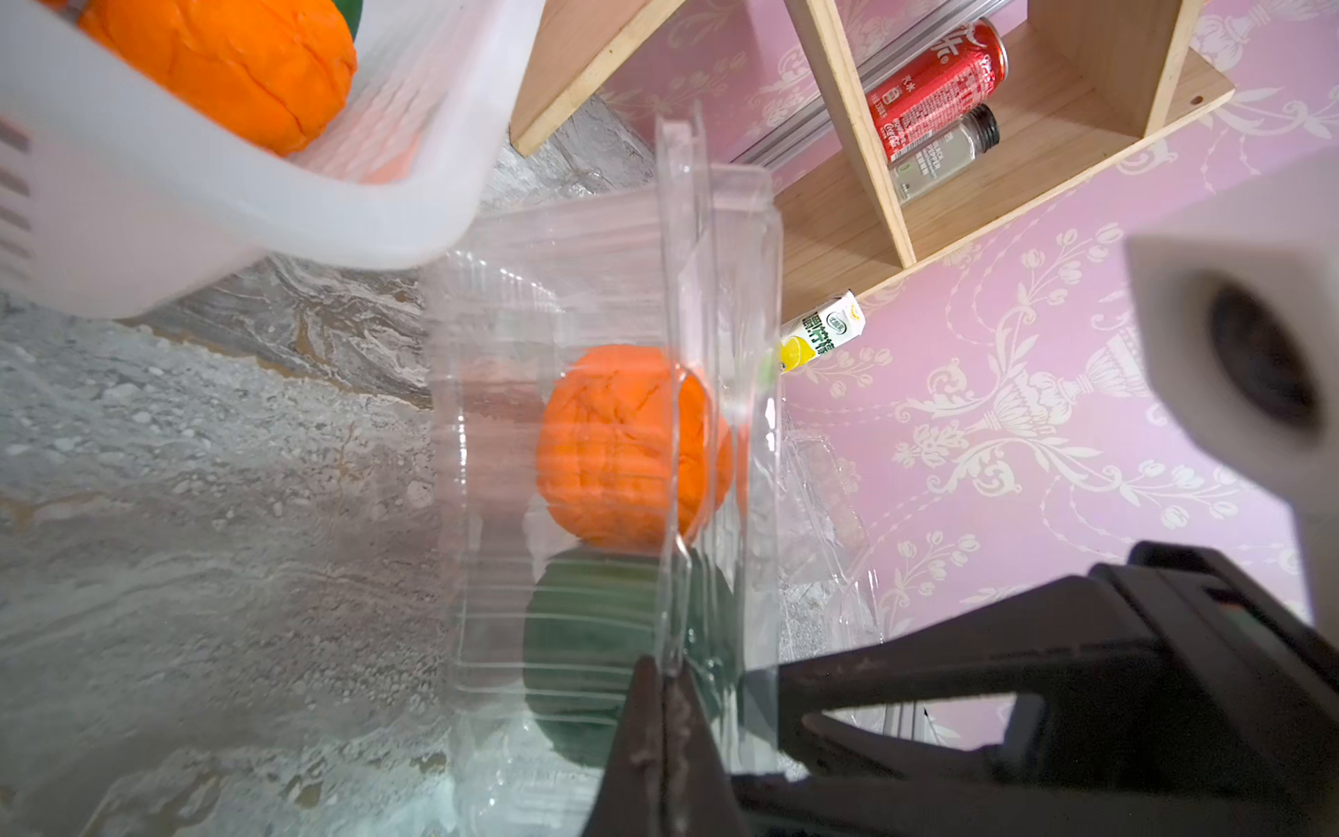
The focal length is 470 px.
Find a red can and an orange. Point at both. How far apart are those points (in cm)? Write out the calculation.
Red can: at (955, 74), depth ≈ 41.6 cm
Orange: at (258, 62), depth ≈ 12.4 cm
Difference in the image plane ≈ 41.4 cm
Depth difference = 41.6 − 12.4 = 29.2 cm
Total distance = √(difference in the image plane² + depth difference²) = √(41.4² + 29.2²) = 50.7 cm
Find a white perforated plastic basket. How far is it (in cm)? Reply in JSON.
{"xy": [155, 164], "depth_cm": 5.2}
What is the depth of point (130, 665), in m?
0.107
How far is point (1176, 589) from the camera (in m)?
0.099
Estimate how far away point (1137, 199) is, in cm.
55.8
